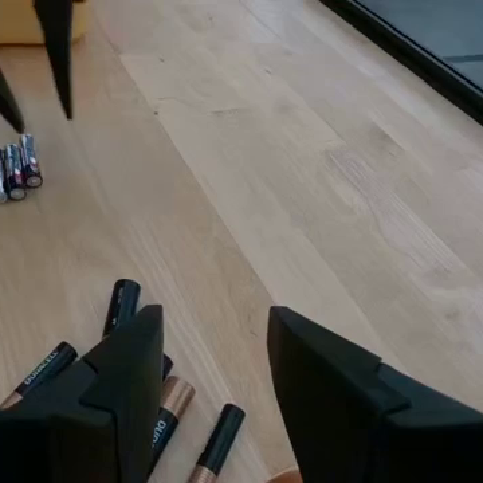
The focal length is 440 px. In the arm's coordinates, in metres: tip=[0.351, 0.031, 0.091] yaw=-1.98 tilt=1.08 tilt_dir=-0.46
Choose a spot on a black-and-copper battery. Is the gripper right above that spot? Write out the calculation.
Black-and-copper battery: at (11, 149)
Where the gripper would land: (183, 443)
Error right in the picture ≈ -0.109 m
Error up in the picture ≈ 0.169 m
Picture right, in the arm's axes = (cos(yaw), sin(yaw)) = (cos(-1.98), sin(-1.98)) = (-0.398, -0.917)
Picture up, in the arm's axes = (-sin(yaw), cos(yaw)) = (0.917, -0.398)
Move = error right · picture right + error up · picture up = -0.109 · (-0.398, -0.917) + 0.169 · (0.917, -0.398) = (0.198, 0.033) m
Target = tip + move = (0.351, 0.031) + (0.198, 0.033) = (0.549, 0.064) m
Distance to move = √(0.198² + 0.033²) = 0.201 m
Lined up (within 0.02 m)? 0.201 ≥ 0.02, so no
